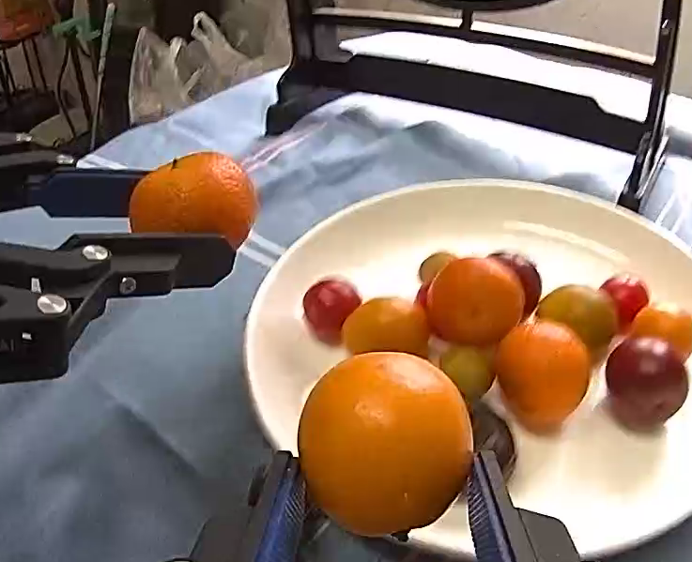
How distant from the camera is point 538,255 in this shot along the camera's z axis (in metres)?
0.34

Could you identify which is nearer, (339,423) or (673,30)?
(339,423)

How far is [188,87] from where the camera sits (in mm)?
1323

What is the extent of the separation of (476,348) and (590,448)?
0.07m

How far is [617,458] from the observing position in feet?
0.75

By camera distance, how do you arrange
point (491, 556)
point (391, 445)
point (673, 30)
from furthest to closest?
point (673, 30) > point (391, 445) > point (491, 556)

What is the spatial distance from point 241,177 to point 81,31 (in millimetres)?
2005

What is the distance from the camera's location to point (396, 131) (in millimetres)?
515

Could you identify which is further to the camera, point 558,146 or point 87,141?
point 87,141

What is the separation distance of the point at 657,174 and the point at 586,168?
2.57 inches

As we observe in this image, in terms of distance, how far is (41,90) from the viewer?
281.9 cm

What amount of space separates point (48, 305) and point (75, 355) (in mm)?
221

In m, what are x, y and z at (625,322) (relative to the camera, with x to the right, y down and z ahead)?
(0.145, 0.020, 0.276)

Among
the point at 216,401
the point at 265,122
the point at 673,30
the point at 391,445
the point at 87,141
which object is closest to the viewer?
the point at 391,445

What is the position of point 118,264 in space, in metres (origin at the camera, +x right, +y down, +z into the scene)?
(-0.063, -0.005, 0.153)

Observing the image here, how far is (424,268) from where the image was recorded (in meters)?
0.32

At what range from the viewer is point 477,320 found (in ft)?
0.84

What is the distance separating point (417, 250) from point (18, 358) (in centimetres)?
27.1

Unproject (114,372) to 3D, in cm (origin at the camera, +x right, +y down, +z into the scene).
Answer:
(-13.0, 5.0, 30.3)

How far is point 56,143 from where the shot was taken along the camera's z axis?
7.050 feet

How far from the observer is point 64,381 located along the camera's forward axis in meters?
0.30

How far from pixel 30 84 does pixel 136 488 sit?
3390mm

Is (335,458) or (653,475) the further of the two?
(653,475)
